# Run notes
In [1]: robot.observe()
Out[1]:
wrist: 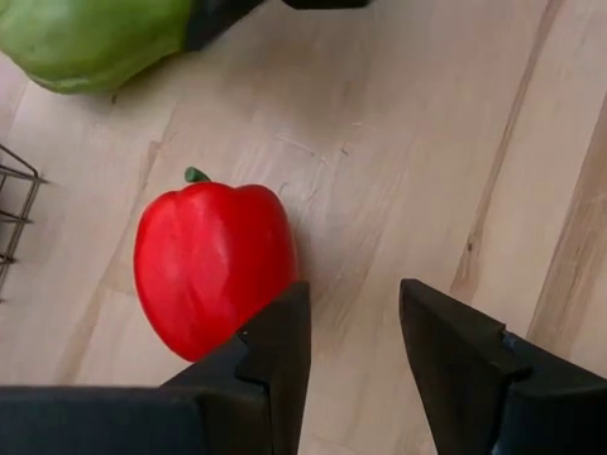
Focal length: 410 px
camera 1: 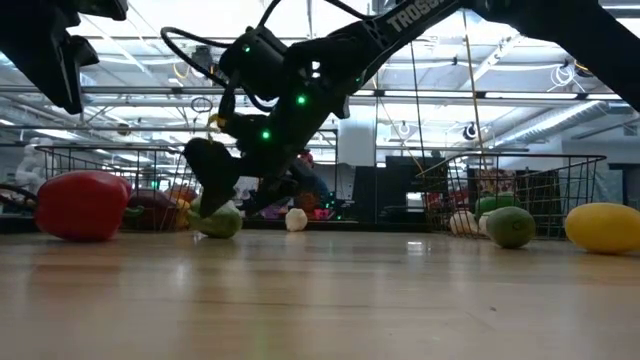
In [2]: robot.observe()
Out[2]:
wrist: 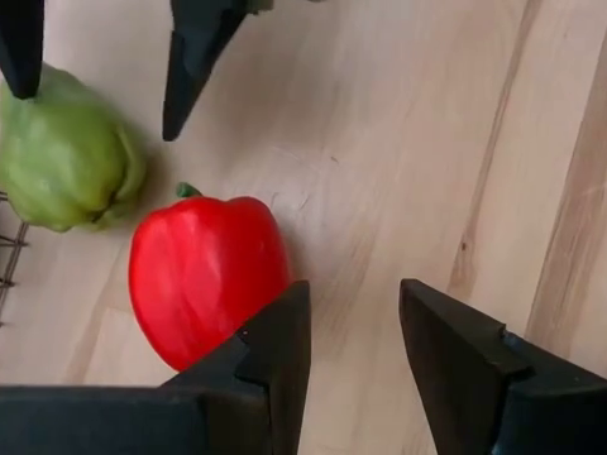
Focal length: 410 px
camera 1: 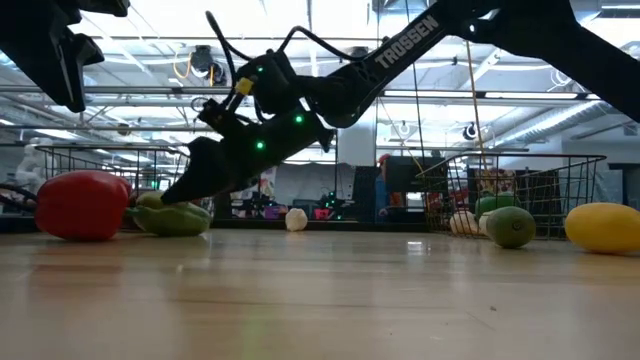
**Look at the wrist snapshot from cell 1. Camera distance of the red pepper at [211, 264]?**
168 mm

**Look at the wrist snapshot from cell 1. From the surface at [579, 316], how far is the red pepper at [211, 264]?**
201 mm

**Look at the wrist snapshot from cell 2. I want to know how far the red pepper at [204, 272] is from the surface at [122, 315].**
104 mm

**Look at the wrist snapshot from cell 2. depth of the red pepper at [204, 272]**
172 mm

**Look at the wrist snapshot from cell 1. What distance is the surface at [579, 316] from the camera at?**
221 mm

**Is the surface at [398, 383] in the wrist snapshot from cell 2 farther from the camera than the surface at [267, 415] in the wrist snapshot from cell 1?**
yep

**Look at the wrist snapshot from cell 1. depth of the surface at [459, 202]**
230 mm

